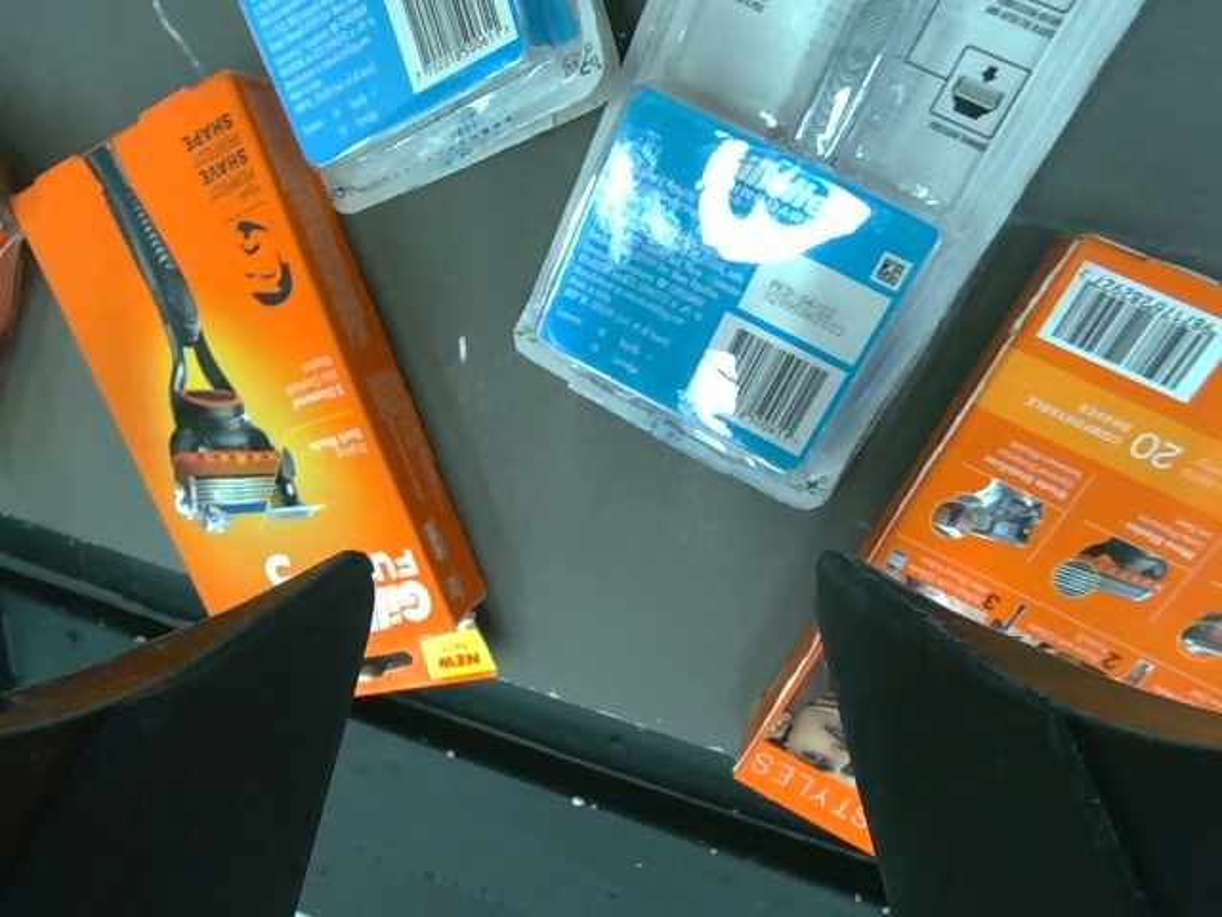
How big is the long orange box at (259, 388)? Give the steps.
True size ≈ 19.6 cm
Edges: (133, 126), (403, 688)
Apparent size = sqrt((403 - 133)^2 + (688 - 126)^2) = 623 px
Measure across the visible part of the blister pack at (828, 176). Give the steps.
True size ≈ 10.4 cm
Edges: (631, 51), (973, 268)
Apparent size = sqrt((973 - 631)^2 + (268 - 51)^2) = 405 px
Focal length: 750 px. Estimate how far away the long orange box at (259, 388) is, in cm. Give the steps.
Distance = focal length * true size / apparent size = 750 * 19.6 / 623 = 23.6 cm
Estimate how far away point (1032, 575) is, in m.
0.18
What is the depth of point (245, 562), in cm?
25.9
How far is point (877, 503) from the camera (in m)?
0.21
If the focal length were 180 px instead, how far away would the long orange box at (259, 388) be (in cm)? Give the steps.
Distance = focal length * true size / apparent size = 180 * 19.6 / 623 = 5.7 cm
